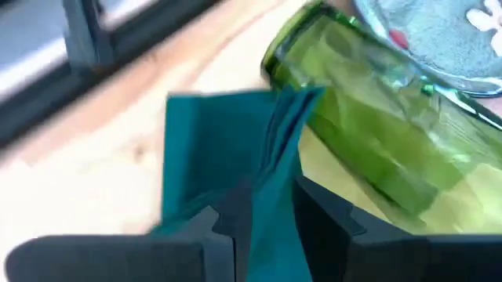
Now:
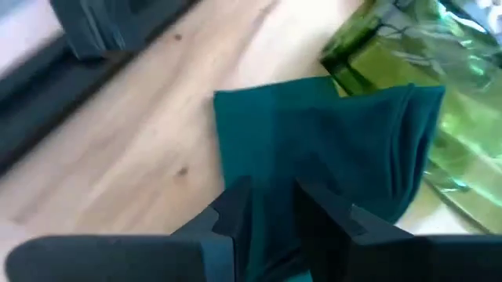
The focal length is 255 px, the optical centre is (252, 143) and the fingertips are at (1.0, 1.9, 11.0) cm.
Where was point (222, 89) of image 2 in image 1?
[178, 96]
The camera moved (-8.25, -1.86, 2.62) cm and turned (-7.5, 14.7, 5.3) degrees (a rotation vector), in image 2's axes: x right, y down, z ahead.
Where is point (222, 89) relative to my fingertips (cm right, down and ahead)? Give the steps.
Match in image 1: (178, 96)
Lens distortion: small
With the camera's turn undone = (178, 96) rotated by (7.5, -14.7, -5.3) degrees = (89, 64)
Parallax in x = 89 - 222 = -133 px
Pixels from centre = 89 - 252 = -163 px
Depth = (focal length * move right - pixels from centre * move ahead) / parallax = (255 * (-8.25) - (-163) * 2.62) / (-133) = (-2103.75 - (-427.06)) / (-133) = -1676.69 / (-133) = 12.6 cm
Right of the camera = (x - centre x) * depth / focal length = (222 - 252) * 12.6 / 255 = -1.5 cm
Down from the camera = (y - centre y) * depth / focal length = (89 - 143) * 12.6 / 255 = -2.7 cm
From the fingertips = (right, down, depth) - fingertips = (-1.5, -2.7, 12.6) - (1.0, 1.9, 11.0) = (-2.5, -4.6, 1.6) cm
Between the fingers? no
